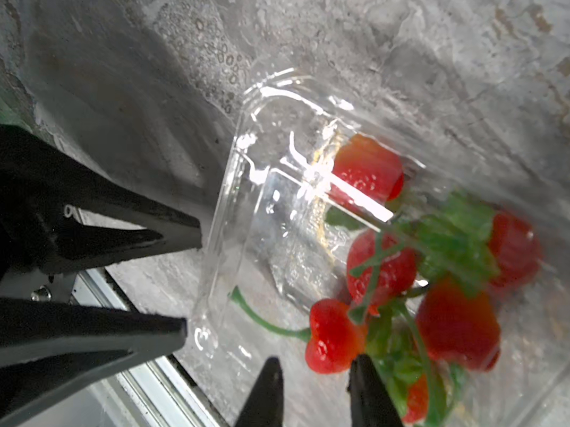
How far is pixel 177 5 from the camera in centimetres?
15.4

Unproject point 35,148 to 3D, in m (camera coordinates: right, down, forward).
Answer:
(-0.090, -0.023, 0.139)

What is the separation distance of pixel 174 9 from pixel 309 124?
0.267 ft

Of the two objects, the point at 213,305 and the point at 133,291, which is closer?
the point at 213,305

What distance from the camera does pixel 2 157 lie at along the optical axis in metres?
0.14

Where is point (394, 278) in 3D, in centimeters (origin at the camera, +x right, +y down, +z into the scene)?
(3.6, 1.9, 11.4)

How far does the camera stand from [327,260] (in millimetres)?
144

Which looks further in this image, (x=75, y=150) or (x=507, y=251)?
(x=75, y=150)

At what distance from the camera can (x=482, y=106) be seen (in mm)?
99

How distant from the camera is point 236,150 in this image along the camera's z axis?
157 mm

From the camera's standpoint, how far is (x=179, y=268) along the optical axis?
0.653 ft

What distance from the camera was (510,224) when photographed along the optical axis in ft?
0.33

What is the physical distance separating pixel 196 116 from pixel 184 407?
0.16 meters

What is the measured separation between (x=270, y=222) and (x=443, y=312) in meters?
0.08

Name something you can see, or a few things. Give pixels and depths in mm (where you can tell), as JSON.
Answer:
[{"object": "strawberries", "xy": [459, 321], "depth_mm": 103}, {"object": "clear container", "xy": [267, 205]}]

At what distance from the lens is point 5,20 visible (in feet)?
0.78

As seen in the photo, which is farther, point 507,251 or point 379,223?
point 379,223
